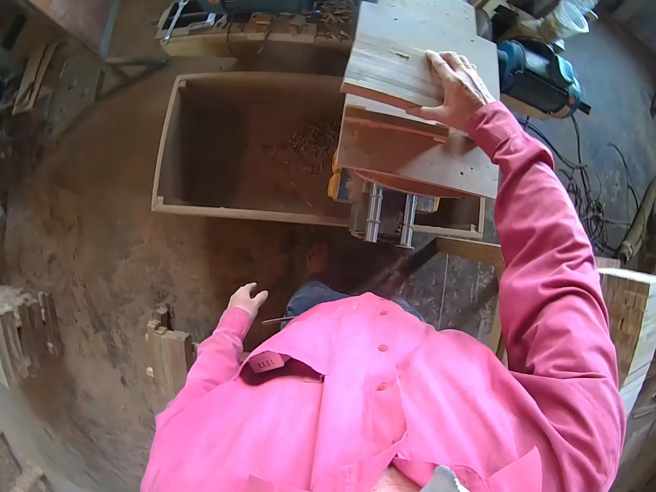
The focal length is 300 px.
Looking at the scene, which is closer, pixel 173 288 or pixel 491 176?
pixel 491 176

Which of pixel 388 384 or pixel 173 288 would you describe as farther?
pixel 173 288

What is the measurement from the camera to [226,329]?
0.576m

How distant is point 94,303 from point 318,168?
65.95 inches

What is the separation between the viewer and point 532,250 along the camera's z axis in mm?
313

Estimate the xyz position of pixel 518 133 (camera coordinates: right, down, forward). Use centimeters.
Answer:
(28.8, -17.5, 35.8)

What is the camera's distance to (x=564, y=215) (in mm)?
286

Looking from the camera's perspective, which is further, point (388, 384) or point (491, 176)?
point (491, 176)

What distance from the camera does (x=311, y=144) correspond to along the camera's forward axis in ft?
4.428

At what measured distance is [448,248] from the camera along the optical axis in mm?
1538

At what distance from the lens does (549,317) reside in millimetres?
243

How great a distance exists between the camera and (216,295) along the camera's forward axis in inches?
61.26

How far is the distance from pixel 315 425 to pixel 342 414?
27mm

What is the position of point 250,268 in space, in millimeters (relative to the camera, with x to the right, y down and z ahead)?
(-416, 118, 1542)

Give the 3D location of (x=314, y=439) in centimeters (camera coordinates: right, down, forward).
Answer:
(-1.4, 16.0, 20.6)

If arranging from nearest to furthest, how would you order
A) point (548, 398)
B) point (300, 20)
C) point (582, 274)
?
point (548, 398), point (582, 274), point (300, 20)

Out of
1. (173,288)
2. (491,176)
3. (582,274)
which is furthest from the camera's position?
(173,288)

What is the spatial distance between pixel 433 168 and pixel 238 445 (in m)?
0.535

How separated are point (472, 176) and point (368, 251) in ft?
3.338

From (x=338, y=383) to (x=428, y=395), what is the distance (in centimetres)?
9.1

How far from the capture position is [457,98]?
1.283ft

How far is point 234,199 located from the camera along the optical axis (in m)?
1.270

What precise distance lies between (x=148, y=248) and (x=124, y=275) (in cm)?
24.4
